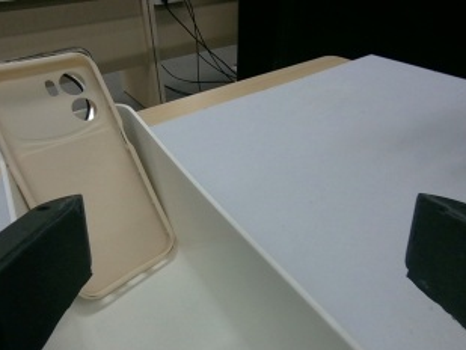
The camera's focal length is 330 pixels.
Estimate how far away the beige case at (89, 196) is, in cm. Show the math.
Actual size ≈ 17.2 cm
Endpoints: (26, 59), (128, 281)
Size in pixels = √((128 − 26)² + (281 − 59)²) = 244 px
Distance from the camera = focal length × actual size / size in pixels = 330 × 17.2 / 244 = 23.3 cm
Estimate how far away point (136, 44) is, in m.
1.58
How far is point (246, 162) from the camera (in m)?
0.36
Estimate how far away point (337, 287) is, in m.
0.23
